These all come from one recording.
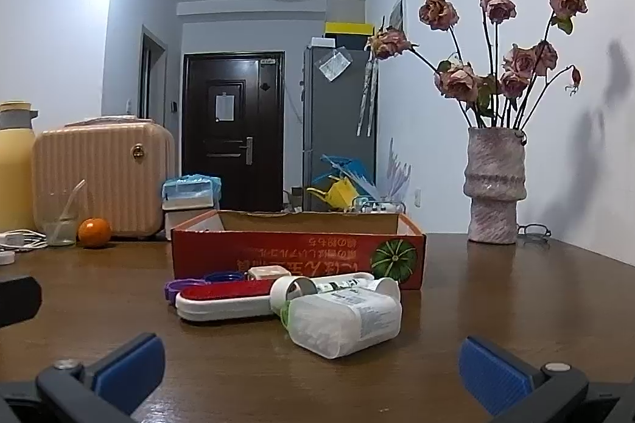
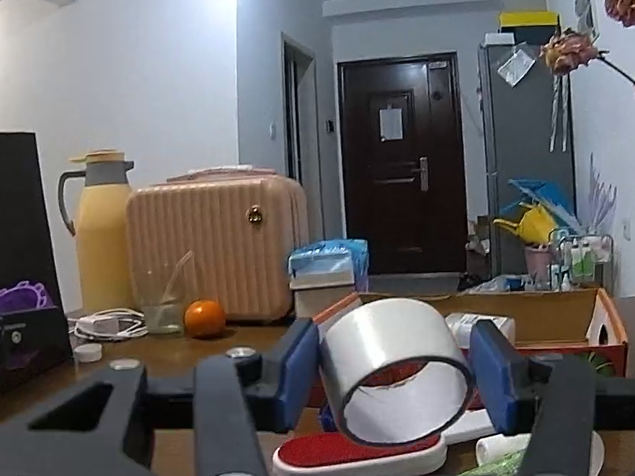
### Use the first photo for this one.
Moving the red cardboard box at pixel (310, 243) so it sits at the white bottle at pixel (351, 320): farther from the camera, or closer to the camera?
closer

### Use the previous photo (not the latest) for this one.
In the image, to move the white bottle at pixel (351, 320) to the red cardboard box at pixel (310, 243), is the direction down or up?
up

